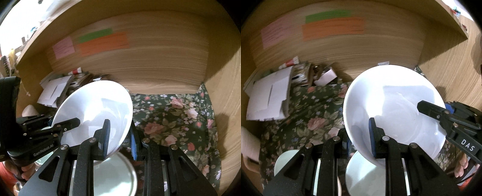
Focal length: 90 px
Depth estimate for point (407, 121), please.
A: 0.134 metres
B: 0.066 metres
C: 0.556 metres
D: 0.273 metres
A
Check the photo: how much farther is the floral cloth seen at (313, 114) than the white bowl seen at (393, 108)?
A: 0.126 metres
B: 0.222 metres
A
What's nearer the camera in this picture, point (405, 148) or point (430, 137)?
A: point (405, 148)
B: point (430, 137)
A
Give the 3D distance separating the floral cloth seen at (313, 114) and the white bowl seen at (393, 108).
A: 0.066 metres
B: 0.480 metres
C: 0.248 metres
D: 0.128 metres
C
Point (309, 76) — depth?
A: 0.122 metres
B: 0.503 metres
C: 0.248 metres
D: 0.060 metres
C
